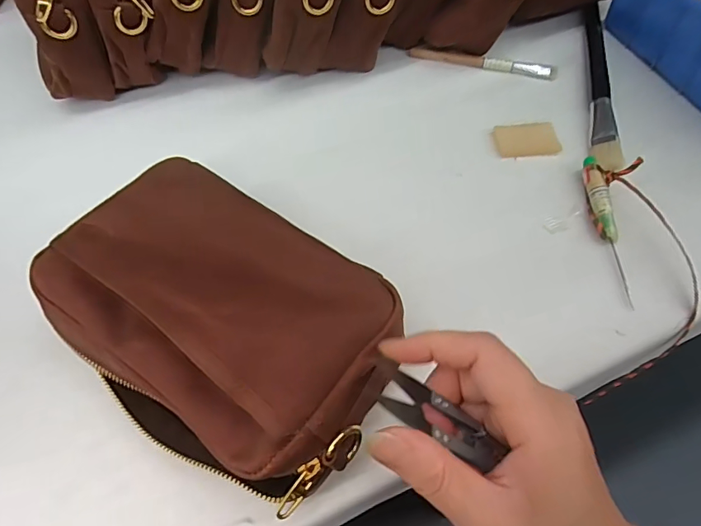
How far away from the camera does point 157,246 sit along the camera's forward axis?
24.8 centimetres

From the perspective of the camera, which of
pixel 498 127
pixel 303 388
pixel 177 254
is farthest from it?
pixel 498 127

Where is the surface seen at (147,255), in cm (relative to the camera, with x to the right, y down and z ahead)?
(-10.6, -0.4, 24.3)

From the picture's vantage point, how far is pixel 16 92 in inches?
17.21

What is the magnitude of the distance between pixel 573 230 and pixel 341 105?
22.2 centimetres

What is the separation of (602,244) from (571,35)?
25.2cm

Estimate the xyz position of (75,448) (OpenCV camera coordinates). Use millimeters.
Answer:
(-154, 104, 262)

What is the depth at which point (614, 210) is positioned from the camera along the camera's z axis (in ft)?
1.060

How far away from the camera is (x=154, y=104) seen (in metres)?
0.430

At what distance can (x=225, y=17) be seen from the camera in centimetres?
37.4

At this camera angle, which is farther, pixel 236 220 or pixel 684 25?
pixel 684 25

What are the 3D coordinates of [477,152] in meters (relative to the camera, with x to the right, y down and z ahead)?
(0.101, -0.088, 0.373)

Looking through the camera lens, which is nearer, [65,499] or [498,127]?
[65,499]

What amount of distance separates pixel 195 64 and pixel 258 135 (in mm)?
81

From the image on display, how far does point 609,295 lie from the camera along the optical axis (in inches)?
11.75

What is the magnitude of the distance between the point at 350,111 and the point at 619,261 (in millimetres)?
246

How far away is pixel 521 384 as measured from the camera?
0.179 m

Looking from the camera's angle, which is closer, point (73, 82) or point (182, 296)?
point (182, 296)

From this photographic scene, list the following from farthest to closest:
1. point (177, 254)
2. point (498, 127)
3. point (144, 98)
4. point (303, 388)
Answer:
point (144, 98)
point (498, 127)
point (177, 254)
point (303, 388)

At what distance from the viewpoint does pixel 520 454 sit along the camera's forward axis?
0.178 meters

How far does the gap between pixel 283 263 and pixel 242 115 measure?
0.232 m

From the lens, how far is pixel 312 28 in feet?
1.234

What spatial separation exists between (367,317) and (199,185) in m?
0.134
